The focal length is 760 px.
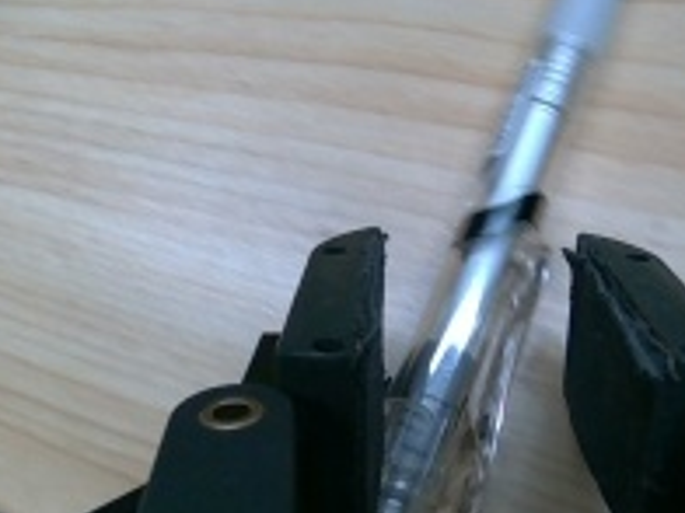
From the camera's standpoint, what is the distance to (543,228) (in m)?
0.120

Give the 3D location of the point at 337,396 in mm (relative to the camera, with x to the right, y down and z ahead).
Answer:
(0, 13, 70)

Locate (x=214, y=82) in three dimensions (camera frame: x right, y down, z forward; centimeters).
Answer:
(-2.2, -3.1, 13.8)

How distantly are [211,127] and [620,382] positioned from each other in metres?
0.085

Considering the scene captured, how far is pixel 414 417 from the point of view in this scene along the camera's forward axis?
0.288 ft

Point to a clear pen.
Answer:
[498, 256]

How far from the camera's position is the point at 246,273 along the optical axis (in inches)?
4.73

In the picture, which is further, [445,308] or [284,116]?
[284,116]

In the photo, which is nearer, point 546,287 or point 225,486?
point 225,486

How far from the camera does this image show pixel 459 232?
120 millimetres

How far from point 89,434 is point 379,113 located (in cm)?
6.9

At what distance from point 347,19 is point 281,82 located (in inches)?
0.75

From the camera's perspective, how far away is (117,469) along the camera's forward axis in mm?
107

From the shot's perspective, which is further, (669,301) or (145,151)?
(145,151)

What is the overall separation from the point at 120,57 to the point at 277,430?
98 millimetres

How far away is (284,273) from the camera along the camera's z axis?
0.393 feet

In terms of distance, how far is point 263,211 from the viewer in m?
0.125

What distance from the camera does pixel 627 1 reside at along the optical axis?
0.466 ft
